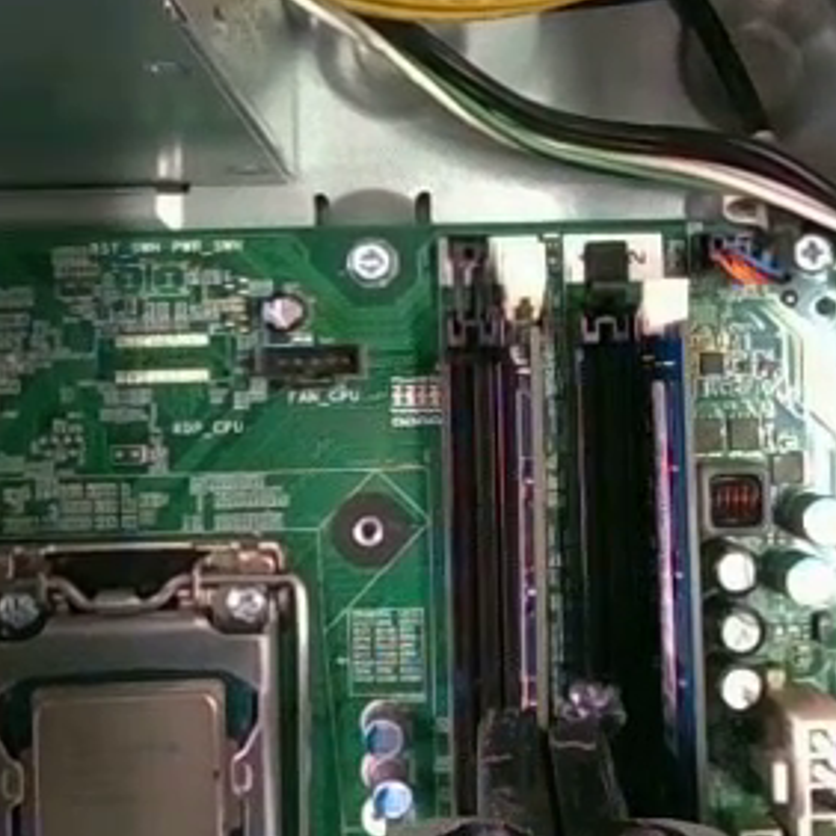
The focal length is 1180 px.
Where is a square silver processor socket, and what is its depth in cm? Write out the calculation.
Location: (125, 751)
Opposite edges: (31, 788), (226, 788)
Span in pixels = 226 - 31 = 195 px
Real span ≈ 3.0 cm
Depth = focal length · real span / span in pixels = 1180 · 3.0 / 195 = 18.2 cm
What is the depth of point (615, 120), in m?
0.206
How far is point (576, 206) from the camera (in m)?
0.203
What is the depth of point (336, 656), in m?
0.189
